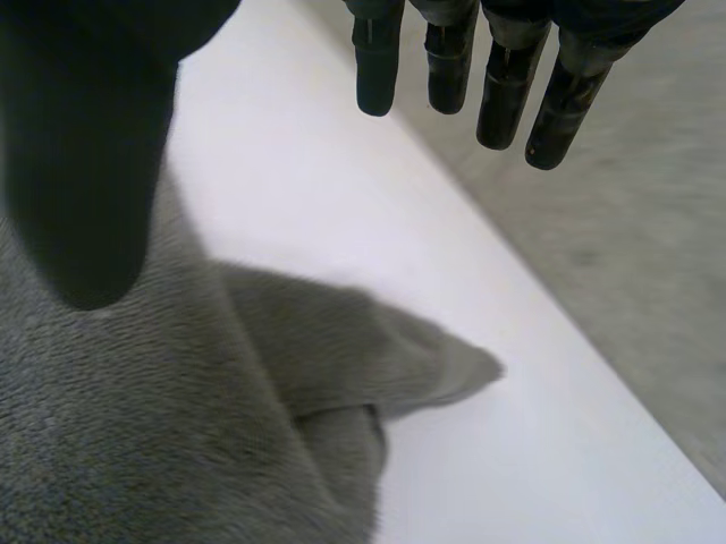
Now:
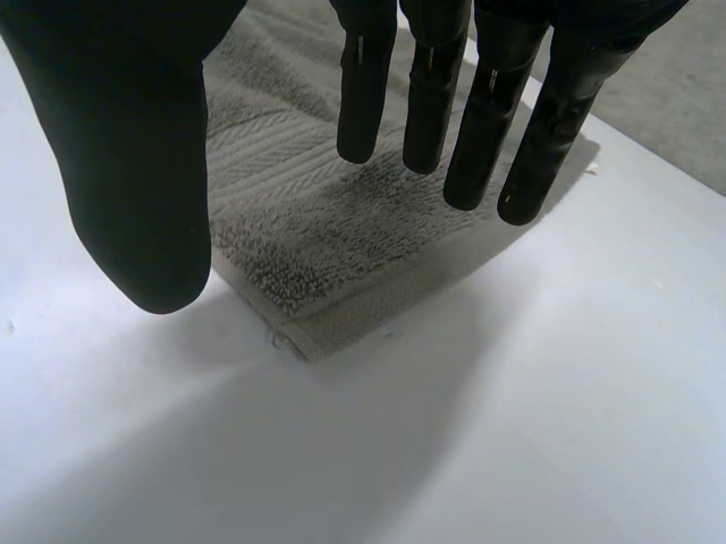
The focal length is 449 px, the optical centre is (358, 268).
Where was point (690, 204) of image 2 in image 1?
[619, 418]
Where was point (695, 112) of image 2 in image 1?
[644, 332]
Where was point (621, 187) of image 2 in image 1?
[563, 395]
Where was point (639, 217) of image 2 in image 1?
[571, 432]
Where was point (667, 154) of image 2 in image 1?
[613, 357]
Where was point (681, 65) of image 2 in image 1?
[641, 288]
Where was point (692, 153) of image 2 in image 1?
[633, 364]
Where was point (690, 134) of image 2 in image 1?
[635, 348]
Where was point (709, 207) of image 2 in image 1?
[635, 423]
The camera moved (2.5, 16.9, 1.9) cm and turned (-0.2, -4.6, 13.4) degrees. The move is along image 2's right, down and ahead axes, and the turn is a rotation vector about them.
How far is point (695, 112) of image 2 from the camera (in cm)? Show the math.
In image 1: (644, 332)
Lens distortion: small
With the camera's turn undone = (644, 332) rotated by (0.2, 4.6, -13.4) degrees = (705, 258)
Disparity in y = 258 - 112 = 146 px
Pixels from centre = 258 - 268 = -10 px
Depth = (focal length * move down - pixels from centre * move ahead) / disparity = (449 * 16.9 - (-10) * 1.9) / 146 = (7588.1 - (-19)) / 146 = 7607.1 / 146 = 52.1 cm
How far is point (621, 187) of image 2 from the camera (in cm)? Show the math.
In image 1: (563, 395)
Lens distortion: small
With the camera's turn undone = (563, 395) rotated by (0.2, 4.6, -13.4) degrees = (633, 341)
Disparity in y = 341 - 187 = 154 px
Pixels from centre = 341 - 268 = 73 px
Depth = (focal length * move down - pixels from centre * move ahead) / disparity = (449 * 16.9 - 73 * 1.9) / 154 = (7588.1 - 138.7) / 154 = 7449.4 / 154 = 48.4 cm
